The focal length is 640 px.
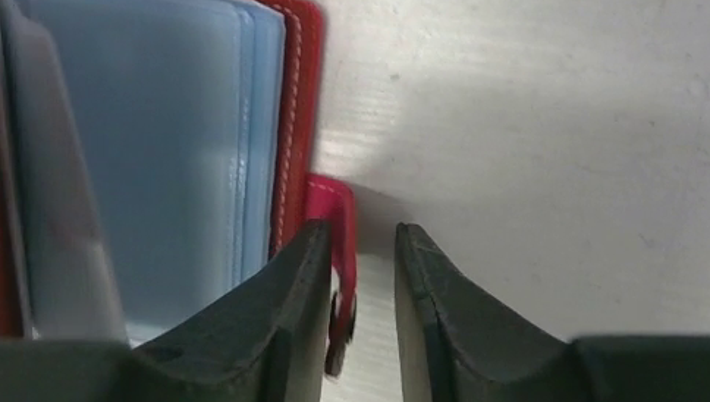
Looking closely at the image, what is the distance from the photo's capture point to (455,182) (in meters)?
0.14

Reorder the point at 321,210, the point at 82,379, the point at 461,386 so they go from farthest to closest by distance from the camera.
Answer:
the point at 321,210, the point at 461,386, the point at 82,379

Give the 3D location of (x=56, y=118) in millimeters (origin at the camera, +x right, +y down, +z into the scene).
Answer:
(-72, -20, 154)

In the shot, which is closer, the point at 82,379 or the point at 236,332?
the point at 82,379

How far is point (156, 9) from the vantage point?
0.462 ft

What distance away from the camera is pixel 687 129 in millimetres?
123

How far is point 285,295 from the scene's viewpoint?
0.322 feet

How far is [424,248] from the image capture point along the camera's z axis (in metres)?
0.12

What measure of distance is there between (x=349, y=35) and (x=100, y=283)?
94mm

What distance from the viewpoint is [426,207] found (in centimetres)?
14.8

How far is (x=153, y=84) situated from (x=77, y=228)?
0.05 metres

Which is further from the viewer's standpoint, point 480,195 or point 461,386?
point 480,195

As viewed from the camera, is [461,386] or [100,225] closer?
[461,386]

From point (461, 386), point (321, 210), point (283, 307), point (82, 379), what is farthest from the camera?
point (321, 210)

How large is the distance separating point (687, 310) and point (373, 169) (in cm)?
7.6

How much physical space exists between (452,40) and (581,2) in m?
0.03

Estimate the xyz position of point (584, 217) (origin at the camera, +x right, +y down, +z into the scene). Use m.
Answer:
(0.050, 0.004, 0.137)

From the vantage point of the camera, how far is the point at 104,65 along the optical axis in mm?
147

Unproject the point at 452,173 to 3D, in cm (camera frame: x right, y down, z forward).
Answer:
(2.2, -0.6, 14.2)

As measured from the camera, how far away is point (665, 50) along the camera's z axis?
118mm

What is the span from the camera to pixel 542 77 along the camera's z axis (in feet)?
0.42

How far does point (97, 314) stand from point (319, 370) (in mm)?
73

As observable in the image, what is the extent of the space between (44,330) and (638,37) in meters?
0.17
